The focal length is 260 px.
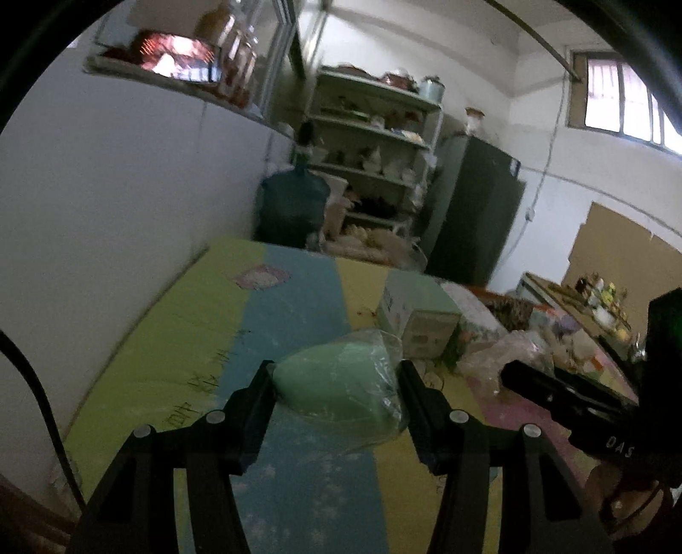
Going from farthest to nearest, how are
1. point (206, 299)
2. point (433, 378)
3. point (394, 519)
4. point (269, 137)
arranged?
point (269, 137)
point (206, 299)
point (433, 378)
point (394, 519)

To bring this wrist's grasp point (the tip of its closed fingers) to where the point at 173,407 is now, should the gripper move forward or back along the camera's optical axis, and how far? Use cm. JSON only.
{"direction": "forward", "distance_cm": 3.7}

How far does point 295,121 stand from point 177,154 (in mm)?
1720

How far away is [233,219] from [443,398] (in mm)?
669

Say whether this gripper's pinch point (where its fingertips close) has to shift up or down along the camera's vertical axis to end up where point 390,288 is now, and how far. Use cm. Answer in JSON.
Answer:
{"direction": "up", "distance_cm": 4.5}

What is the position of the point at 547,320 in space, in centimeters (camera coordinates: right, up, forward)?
(38.5, -4.3, 36.7)

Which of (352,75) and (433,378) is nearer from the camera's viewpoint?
(433,378)

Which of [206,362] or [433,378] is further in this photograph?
[433,378]

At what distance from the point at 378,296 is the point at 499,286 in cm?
215.3

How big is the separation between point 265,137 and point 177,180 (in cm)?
60.1

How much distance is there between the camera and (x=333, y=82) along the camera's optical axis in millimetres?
1521

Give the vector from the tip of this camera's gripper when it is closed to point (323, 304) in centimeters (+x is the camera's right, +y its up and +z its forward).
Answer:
(-2.0, 2.5, 21.8)

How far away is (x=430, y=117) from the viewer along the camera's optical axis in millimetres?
1725

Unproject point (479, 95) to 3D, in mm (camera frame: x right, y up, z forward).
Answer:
(1368, 1965, 1691)

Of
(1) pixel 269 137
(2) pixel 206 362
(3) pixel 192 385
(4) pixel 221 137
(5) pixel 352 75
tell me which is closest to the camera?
(3) pixel 192 385

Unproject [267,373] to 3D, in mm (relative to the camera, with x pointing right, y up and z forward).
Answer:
(-30, -32, 106)

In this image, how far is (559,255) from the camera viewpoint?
1381 millimetres

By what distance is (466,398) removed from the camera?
0.24 m

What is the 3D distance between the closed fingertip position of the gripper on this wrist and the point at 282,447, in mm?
94

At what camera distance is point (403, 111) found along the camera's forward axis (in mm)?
1795

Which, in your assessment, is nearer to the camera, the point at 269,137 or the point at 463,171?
the point at 269,137

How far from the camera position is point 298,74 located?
1.49m

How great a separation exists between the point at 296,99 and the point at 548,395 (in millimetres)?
2197

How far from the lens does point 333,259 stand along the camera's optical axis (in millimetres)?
486

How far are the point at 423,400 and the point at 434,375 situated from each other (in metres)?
0.20

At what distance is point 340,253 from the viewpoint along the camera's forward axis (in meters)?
1.05

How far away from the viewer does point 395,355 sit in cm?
11.5
